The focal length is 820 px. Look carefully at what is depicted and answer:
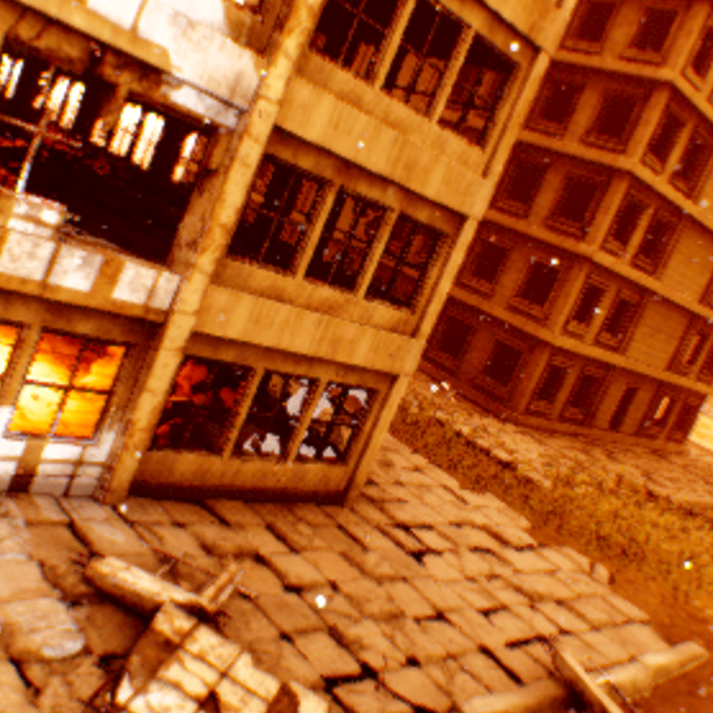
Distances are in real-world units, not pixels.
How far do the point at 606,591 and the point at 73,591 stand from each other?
37.1 ft

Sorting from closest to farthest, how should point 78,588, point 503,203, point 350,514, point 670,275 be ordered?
point 78,588
point 350,514
point 503,203
point 670,275

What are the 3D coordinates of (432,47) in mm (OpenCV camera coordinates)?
(1424, -5851, 15264)

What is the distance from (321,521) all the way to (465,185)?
6138mm

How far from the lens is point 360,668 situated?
10.2 m

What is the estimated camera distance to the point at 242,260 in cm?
1156

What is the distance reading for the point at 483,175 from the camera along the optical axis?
46.0ft

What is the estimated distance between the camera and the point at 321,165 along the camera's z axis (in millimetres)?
11716

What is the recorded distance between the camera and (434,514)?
54.9ft

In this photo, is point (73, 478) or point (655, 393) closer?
point (73, 478)

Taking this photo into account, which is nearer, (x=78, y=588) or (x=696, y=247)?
(x=78, y=588)

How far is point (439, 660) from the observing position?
36.5ft

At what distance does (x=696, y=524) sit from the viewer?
2084cm

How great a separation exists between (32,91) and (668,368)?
27.3 m

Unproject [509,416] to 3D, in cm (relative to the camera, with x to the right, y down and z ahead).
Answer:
(526, 202, 2848)

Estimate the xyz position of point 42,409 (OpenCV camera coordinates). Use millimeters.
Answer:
(-4937, 801, 12885)

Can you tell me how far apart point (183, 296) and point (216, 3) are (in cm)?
368

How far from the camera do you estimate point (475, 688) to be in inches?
425

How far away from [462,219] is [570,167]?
16.2 m

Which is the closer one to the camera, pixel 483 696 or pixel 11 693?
pixel 11 693

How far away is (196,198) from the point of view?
1092cm

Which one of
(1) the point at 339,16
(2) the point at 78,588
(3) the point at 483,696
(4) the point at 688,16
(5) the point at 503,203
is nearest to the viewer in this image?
(2) the point at 78,588

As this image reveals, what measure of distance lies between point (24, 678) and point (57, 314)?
429 centimetres
